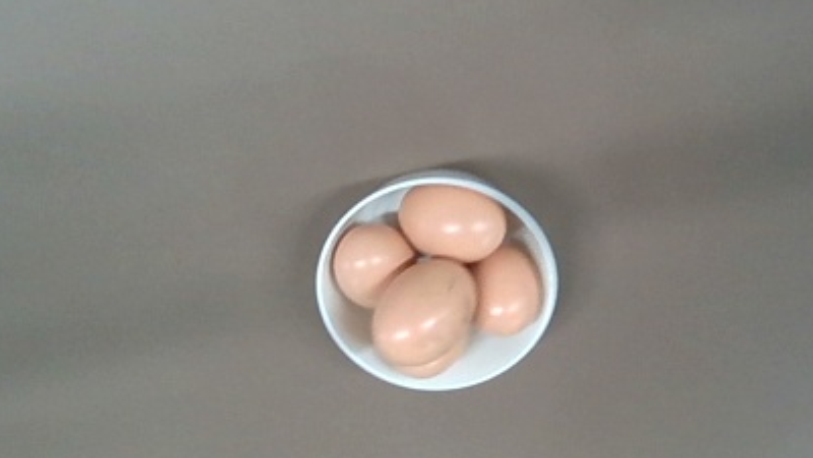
Query: What's the span of the brown egg at x=458, y=222 along its longest direction (cm)? Use a full sentence.
Result: Physically, the brown egg at x=458, y=222 is about 5.3 centimetres in length.
Query: Before I pick it up, is the brown egg at x=458, y=222 wider than 2 centimetres? Yes or no?
Result: yes
Query: Please tell me the depth of the white bowl at x=490, y=355 as seen from the camera. Answer in cm. Use a full sentence.
Result: The range from the camera to the white bowl at x=490, y=355 is 41.3 centimetres.
Query: Tell me the distance from the camera to the brown egg at x=458, y=222. Answer in cm. Use a full sentence.
Result: The distance from the camera to the brown egg at x=458, y=222 is 37.9 centimetres.
Query: What's the as-the-crow-flies distance from the white bowl at x=490, y=355 to the brown egg at x=458, y=222 (cm)? Use a full sentence.
Result: The brown egg at x=458, y=222 lies at a distance from the white bowl at x=490, y=355 of about 7.8 centimetres.
